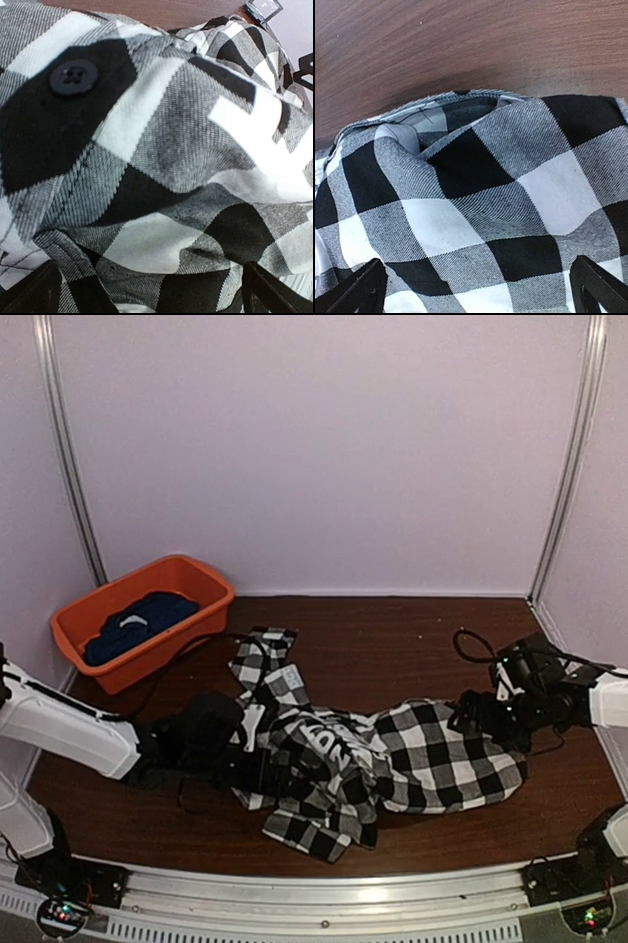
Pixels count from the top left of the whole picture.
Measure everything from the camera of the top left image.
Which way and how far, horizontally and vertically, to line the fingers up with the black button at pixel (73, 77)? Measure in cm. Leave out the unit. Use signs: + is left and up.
(2.2, 8.6)
